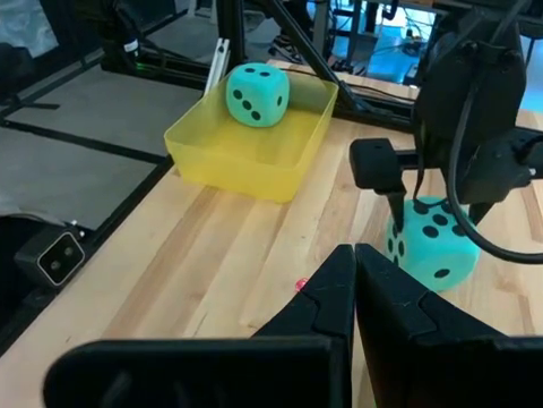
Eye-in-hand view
Does the width of the teal die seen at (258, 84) fall short of 4 centimeters?
=> no
Going from the teal die seen at (258, 84) to the yellow bin seen at (261, 176), what are the camera-frame left/right, up/down and forward/back distances?
=> right: 2.4 centimeters, down: 15.1 centimeters, back: 10.3 centimeters
